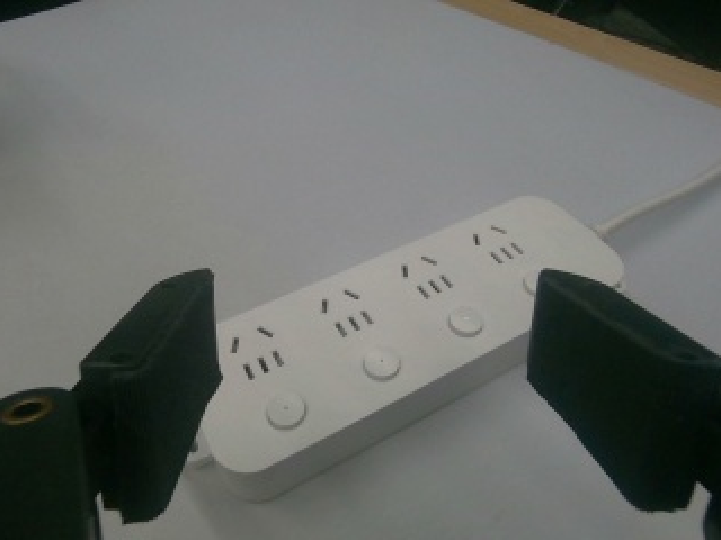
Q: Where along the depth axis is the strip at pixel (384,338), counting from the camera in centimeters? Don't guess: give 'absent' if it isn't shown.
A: 20 cm
